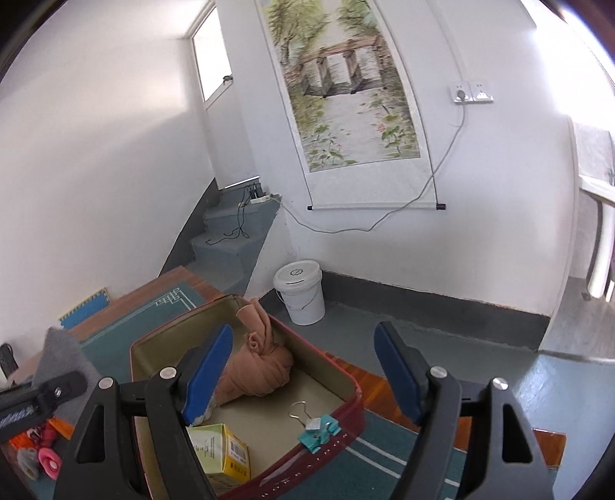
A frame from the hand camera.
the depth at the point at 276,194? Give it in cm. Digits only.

155.7

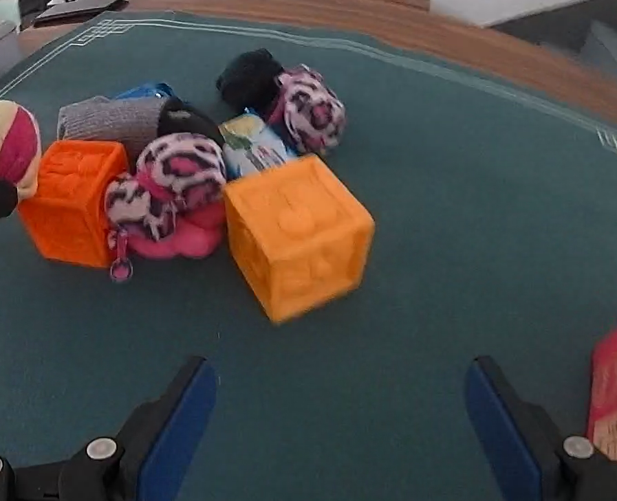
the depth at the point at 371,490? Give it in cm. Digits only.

16.3

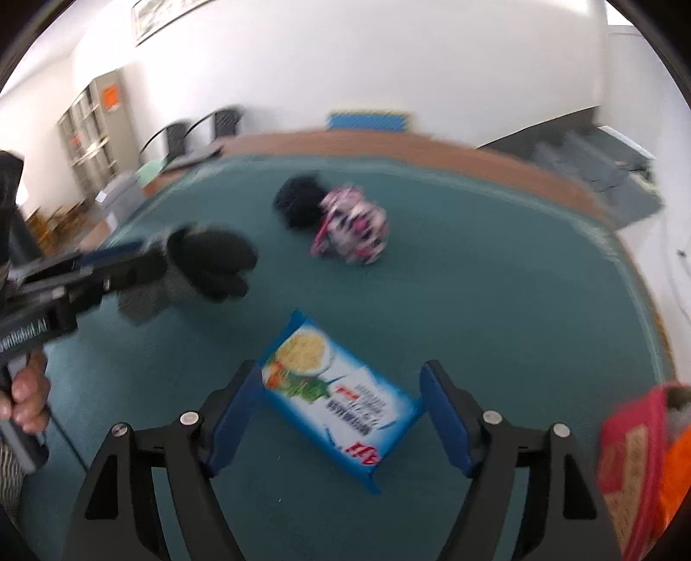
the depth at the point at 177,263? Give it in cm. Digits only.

12.3

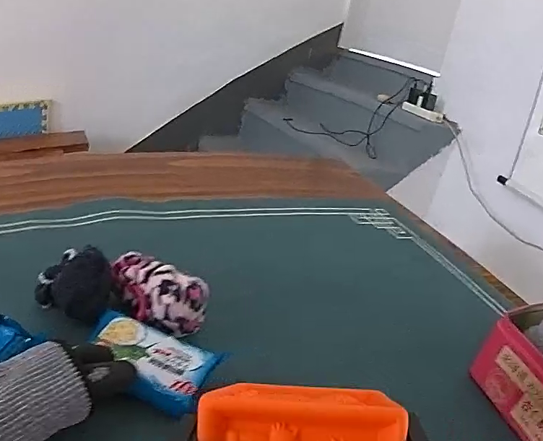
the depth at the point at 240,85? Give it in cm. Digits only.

211.8

